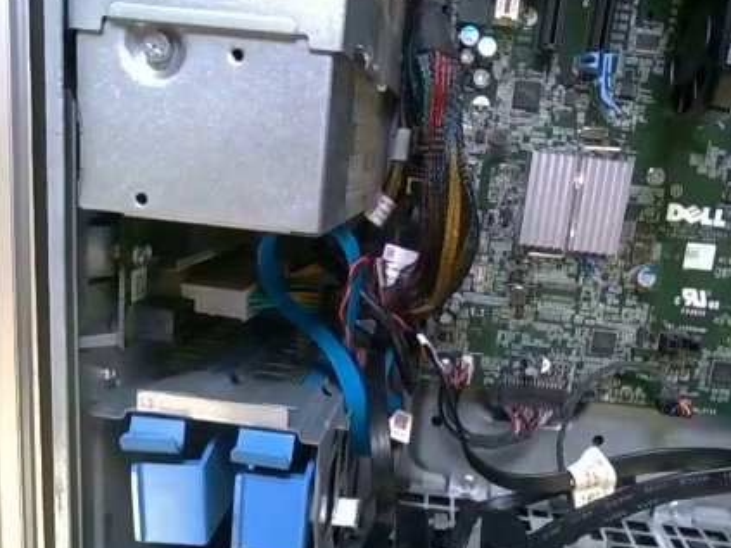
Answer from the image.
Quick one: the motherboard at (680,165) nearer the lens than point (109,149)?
No.
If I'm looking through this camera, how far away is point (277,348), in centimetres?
Roughly 25 centimetres.
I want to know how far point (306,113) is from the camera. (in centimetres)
Roughly 17 centimetres.
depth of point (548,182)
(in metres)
Roughly 0.30 metres.
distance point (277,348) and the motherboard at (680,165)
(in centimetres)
Roughly 19 centimetres.
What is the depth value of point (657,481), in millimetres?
Roughly 181 millimetres.
